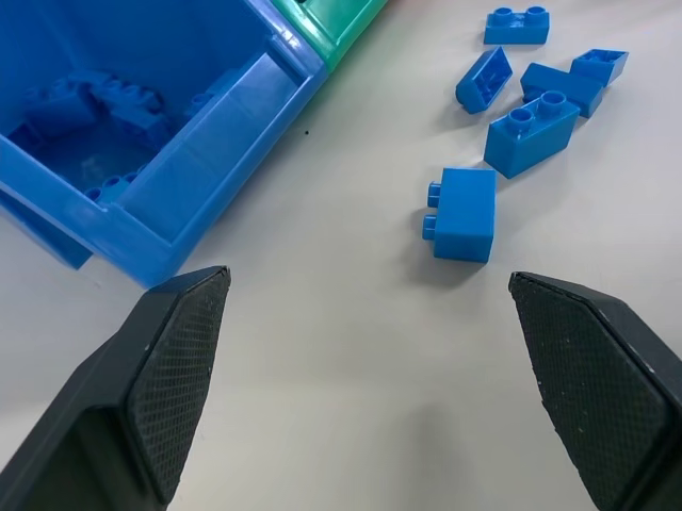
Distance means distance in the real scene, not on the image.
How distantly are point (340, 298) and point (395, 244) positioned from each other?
3.1 centimetres

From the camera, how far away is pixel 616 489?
0.214 feet

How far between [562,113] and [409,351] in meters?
0.116

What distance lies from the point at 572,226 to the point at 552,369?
3.43 inches

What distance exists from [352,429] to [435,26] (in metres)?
0.237

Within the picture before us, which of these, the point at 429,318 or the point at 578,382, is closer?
the point at 578,382

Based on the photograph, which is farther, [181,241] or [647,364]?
[181,241]

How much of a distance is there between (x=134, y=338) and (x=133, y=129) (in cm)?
19.1

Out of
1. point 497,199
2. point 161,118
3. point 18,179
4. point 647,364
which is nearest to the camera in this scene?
point 647,364

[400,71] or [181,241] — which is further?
[400,71]

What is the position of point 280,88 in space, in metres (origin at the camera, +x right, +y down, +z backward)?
(-0.025, -0.071, -0.177)

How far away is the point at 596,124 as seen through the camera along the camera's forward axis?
0.597 ft

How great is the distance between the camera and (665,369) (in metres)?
0.061

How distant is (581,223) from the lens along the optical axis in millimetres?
152

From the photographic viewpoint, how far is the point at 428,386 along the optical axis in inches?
4.80

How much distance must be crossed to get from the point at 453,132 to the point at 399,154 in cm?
2.9

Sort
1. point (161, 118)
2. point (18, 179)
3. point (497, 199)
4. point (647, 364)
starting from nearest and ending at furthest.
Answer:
point (647, 364), point (18, 179), point (497, 199), point (161, 118)

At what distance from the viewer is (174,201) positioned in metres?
0.144

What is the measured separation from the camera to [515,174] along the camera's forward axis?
17.3 cm

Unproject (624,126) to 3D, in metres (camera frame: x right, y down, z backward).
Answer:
(0.122, -0.056, -0.178)

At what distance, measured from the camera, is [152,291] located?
79mm

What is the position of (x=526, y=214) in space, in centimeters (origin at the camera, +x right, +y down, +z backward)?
(7.1, -1.6, -16.0)

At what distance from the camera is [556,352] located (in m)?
0.082
